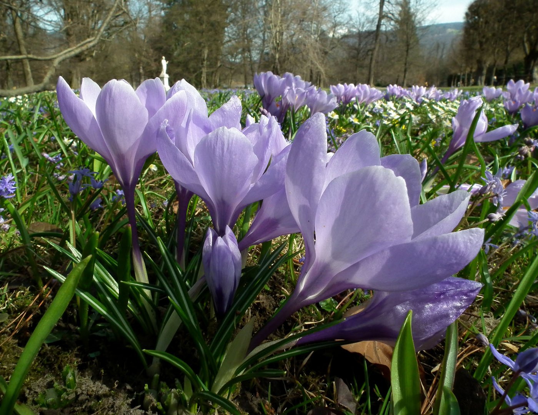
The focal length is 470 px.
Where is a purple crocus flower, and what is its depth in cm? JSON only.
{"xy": [367, 220], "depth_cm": 12.7}
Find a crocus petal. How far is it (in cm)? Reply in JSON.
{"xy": [396, 311], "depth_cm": 14.6}
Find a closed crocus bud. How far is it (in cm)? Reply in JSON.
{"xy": [221, 268], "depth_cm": 15.0}
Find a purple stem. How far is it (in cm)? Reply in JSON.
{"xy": [135, 235], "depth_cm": 18.6}
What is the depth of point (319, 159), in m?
0.134
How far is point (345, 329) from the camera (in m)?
0.154
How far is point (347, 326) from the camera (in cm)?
15.4
